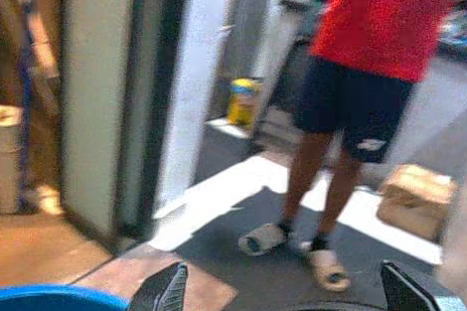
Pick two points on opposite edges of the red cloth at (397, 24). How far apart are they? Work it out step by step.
Physical size ≈ 30.3 cm
Edge pixels: (328, 9), (437, 34)
Size in the image = √((437 − 328)² + (34 − 9)²) = 112 px
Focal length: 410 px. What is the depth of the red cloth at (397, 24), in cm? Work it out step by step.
Depth = focal length × physical size / size in the image = 410 × 30.3 / 112 = 110.9 cm
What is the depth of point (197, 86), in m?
1.240
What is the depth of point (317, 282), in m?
1.372
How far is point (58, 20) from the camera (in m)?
1.083
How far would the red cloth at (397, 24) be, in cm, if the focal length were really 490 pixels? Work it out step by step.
Depth = focal length × physical size / size in the image = 490 × 30.3 / 112 = 132.6 cm
